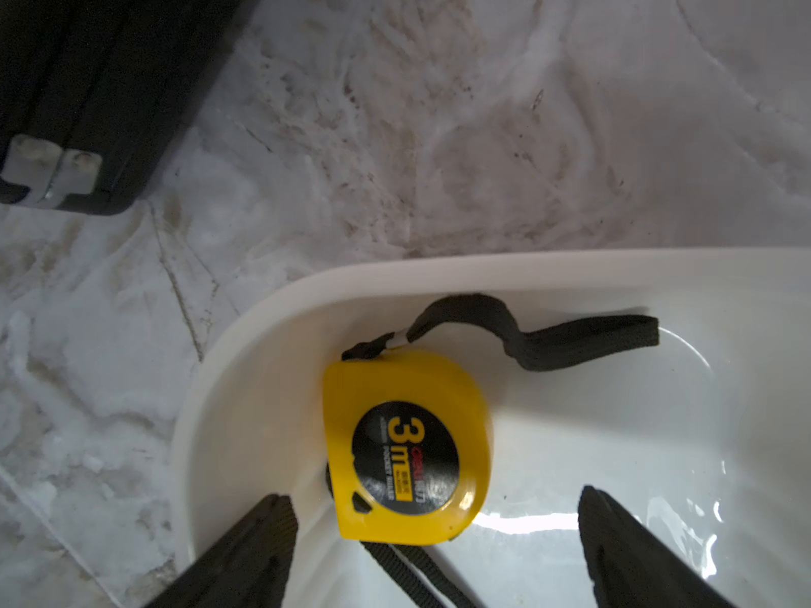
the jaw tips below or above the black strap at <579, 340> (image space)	below
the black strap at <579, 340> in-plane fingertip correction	right by 1.8 inches, up by 1.3 inches
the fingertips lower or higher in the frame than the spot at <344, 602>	higher
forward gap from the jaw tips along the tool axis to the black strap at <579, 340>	1.3 inches
